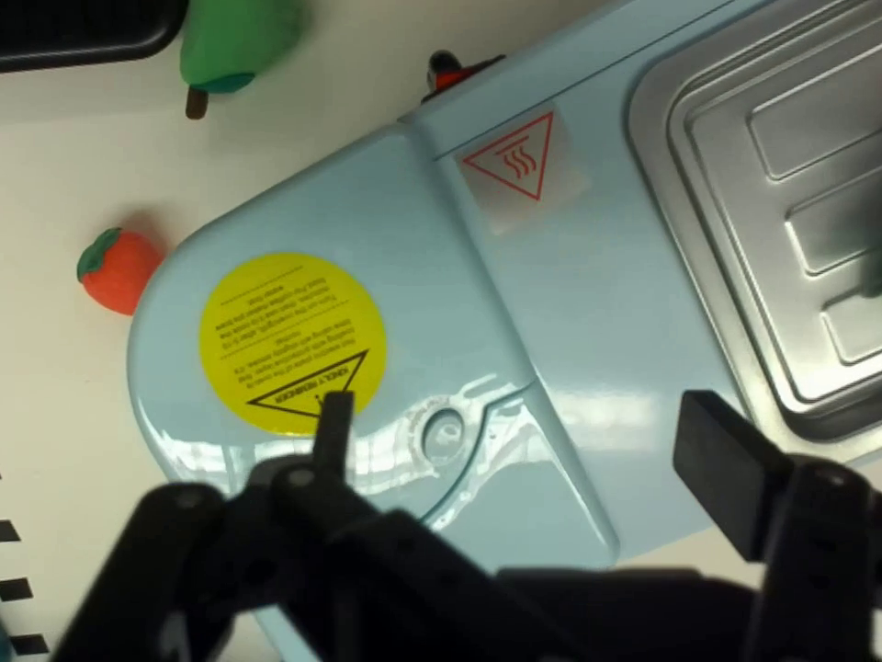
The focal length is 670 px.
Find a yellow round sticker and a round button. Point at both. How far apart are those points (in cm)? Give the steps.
Yellow round sticker: pixel (296, 331), depth ≈ 22.7 cm
Round button: pixel (444, 436), depth ≈ 23.3 cm
Difference across the image ≈ 6.2 cm
Depth difference = 23.3 − 22.7 = 0.6 cm
Distance = √(difference across the image² + depth difference²) = √(6.2² + 0.6²) = 6.2 cm
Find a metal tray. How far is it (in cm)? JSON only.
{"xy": [860, 211], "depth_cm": 21.8}
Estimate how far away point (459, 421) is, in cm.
23.1
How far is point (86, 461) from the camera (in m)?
0.478
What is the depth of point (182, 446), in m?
0.243
